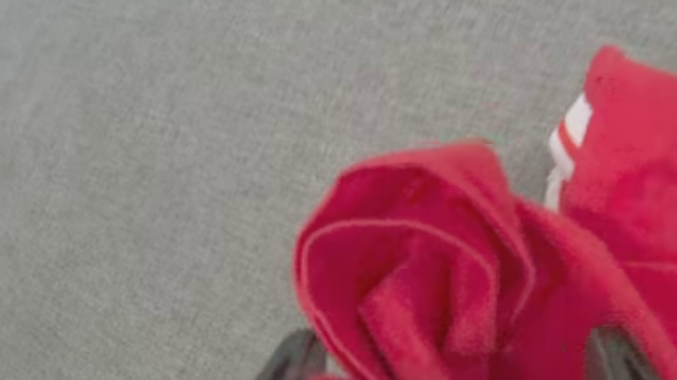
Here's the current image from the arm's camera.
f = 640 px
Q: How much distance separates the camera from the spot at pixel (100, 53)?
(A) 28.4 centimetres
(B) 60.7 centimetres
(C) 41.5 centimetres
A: A
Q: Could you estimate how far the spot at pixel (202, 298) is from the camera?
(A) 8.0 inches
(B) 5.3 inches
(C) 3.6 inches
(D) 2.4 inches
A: A
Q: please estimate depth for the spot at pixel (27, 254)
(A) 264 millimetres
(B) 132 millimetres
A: A
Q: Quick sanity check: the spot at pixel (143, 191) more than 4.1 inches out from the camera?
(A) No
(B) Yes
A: B
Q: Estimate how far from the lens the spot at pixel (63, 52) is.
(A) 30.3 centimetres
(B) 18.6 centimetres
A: A
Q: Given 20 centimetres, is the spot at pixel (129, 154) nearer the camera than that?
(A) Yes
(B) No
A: B
